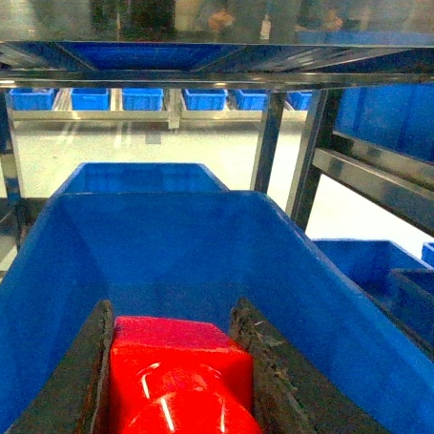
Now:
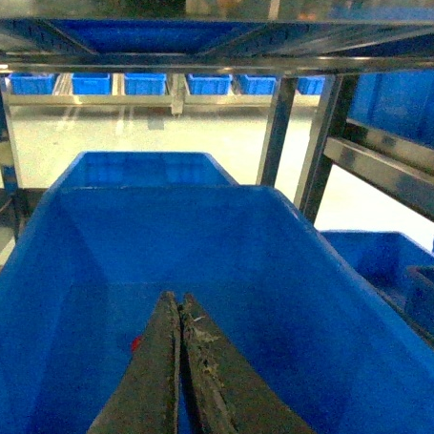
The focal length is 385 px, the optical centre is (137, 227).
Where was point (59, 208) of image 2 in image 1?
[63, 212]
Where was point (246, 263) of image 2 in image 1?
[239, 265]
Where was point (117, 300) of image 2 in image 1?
[117, 300]
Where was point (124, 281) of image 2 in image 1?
[123, 283]
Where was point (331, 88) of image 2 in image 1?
[317, 102]
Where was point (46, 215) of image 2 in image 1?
[50, 218]
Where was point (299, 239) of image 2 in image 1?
[287, 241]
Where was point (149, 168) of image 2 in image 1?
[146, 178]
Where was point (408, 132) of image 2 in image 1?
[391, 143]
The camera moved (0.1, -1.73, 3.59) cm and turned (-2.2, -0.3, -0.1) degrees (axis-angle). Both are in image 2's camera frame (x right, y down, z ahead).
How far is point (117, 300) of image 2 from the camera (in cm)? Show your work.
Same point in image 1: (117, 300)
Lens distortion: small
Corrected for the turn = (117, 300) rotated by (2.2, 0.3, 0.1) degrees = (119, 285)
Disparity in y = 285 - 300 = -15 px
Pixels from centre = 285 - 227 = 58 px
Depth = (focal length · move down - pixels from centre · move ahead) / disparity = (385 · (-1.73) - 58 · 3.59) / (-15) = (-666.05 - 208.22) / (-15) = -874.27 / (-15) = 58.3 cm
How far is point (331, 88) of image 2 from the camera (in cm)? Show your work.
Same point in image 1: (317, 102)
Lens distortion: small
Corrected for the turn = (317, 102) rotated by (2.2, 0.3, 0.1) degrees = (322, 85)
Disparity in x = 322 - 331 = -9 px, too small to triangulate
Depth by eye ≈ 84.1 cm
